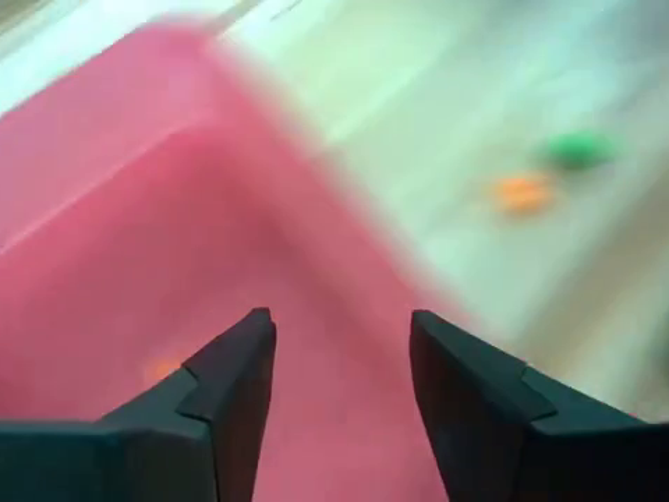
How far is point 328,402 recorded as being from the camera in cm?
21.5

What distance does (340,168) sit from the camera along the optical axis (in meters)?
0.24

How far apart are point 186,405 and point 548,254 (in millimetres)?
236

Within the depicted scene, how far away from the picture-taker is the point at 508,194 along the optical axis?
25.4 centimetres

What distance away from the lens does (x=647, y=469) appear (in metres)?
0.04

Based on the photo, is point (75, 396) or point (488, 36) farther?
point (488, 36)

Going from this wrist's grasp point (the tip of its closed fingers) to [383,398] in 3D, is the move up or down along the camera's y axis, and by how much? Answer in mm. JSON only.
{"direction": "down", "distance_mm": 51}

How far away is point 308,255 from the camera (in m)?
0.23

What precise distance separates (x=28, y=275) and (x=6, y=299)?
1.4cm

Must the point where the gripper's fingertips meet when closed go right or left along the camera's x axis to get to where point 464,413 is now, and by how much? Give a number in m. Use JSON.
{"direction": "right", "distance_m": 0.019}

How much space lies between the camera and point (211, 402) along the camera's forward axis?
62 millimetres

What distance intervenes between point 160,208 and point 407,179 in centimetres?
12.8

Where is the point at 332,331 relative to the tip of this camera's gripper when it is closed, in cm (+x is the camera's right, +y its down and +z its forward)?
(-0.4, 1.9, 11.1)

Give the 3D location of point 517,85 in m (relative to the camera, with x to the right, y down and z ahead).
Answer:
(0.106, -0.096, 0.268)

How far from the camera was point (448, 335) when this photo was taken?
90 millimetres

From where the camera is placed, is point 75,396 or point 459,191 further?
point 459,191

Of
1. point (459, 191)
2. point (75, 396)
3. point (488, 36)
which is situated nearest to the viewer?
point (75, 396)

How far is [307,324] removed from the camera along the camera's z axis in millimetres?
220

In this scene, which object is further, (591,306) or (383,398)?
(591,306)

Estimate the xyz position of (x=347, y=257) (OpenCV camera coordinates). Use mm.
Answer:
(6, 3, 230)

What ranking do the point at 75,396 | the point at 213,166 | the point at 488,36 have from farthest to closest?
the point at 488,36
the point at 213,166
the point at 75,396

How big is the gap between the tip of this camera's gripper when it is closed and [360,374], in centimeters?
11.8

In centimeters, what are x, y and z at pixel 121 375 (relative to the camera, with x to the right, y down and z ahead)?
(-9.7, 5.7, 19.9)

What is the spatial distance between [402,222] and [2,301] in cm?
19.5

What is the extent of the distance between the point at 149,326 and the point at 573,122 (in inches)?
10.19

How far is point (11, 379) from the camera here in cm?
18.9

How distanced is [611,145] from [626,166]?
1.5cm
